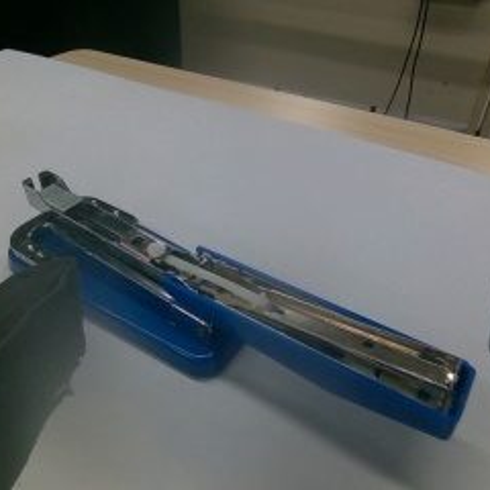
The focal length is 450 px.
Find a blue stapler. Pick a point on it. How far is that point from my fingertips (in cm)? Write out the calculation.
Where the fingertips would meet: at (281, 270), depth ≈ 11.2 cm
Blue stapler: at (182, 301), depth ≈ 17.5 cm
Ahead = object depth - fingertip depth = 17.5 - 11.2 = 6.3 cm
Right of the fingertips ≈ -3.4 cm
Down from the fingertips ≈ 1.6 cm
Straight-line distance = √(ahead² + right² + down²) = √(6.3² + (-3.4)² + 1.6²) = 7.3 cm
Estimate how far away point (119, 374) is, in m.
0.178
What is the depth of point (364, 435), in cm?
15.7
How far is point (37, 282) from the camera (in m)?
0.080
